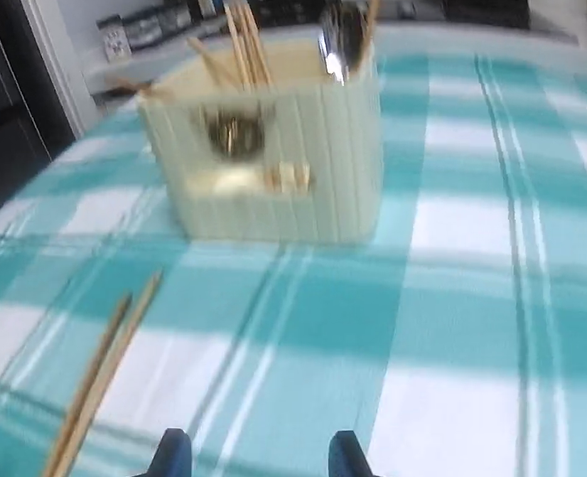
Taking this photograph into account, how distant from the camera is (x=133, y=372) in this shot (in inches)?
9.86

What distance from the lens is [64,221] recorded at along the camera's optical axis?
1.406 feet

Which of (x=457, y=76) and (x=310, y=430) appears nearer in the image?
(x=310, y=430)

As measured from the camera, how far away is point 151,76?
819 mm

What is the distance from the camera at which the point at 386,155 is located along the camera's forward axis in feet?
1.392

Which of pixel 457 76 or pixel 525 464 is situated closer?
pixel 525 464

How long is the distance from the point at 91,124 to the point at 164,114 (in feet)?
2.402

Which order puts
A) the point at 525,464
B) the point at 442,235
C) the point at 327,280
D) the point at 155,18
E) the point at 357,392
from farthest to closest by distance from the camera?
the point at 155,18
the point at 442,235
the point at 327,280
the point at 357,392
the point at 525,464

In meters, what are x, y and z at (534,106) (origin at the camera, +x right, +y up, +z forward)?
(0.320, 0.189, 0.504)

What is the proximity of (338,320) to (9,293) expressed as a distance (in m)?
0.302

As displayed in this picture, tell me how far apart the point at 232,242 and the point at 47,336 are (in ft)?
0.532

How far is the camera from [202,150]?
29.1cm

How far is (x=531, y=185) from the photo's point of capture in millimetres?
359

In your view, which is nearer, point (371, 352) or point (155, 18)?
point (371, 352)

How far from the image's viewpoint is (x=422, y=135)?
45.4 cm

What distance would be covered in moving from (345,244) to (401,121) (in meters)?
0.245

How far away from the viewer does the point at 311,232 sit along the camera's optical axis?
31.1 cm

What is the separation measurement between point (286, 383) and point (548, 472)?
0.151 metres

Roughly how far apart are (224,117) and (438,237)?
174mm

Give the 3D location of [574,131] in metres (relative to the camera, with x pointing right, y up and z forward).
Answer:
(0.342, 0.148, 0.445)

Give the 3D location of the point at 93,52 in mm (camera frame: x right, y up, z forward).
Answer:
(-439, 448, 868)

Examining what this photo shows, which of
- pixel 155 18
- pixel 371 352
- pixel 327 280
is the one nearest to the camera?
pixel 371 352

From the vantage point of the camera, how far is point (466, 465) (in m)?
0.177
